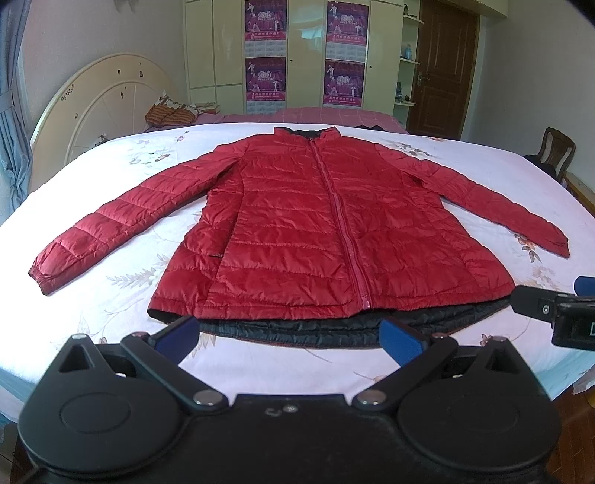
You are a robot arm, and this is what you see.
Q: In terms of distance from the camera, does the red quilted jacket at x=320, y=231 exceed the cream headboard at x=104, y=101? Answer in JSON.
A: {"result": false}
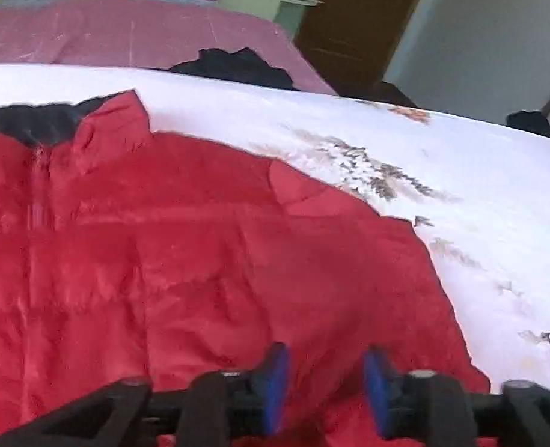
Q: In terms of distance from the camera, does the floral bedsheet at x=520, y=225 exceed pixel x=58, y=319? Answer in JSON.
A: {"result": true}
